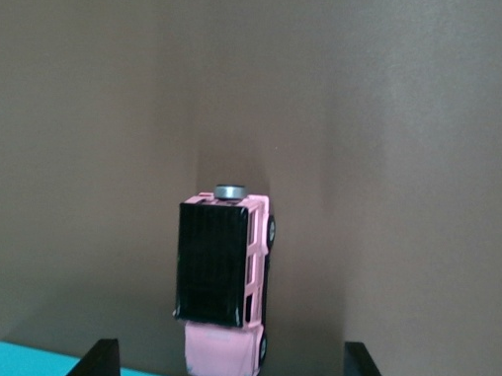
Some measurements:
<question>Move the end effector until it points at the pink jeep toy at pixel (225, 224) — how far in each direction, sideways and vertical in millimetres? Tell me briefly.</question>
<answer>Slide 7 mm to the left and 47 mm up.</answer>
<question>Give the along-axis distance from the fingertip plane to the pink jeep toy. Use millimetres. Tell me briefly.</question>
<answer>Still 51 mm.</answer>
